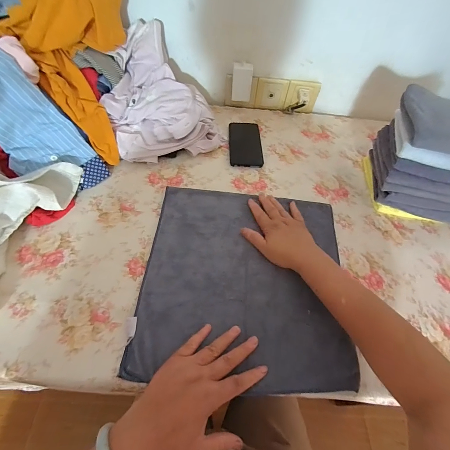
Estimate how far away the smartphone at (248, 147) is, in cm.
63.8
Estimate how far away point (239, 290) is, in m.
0.428
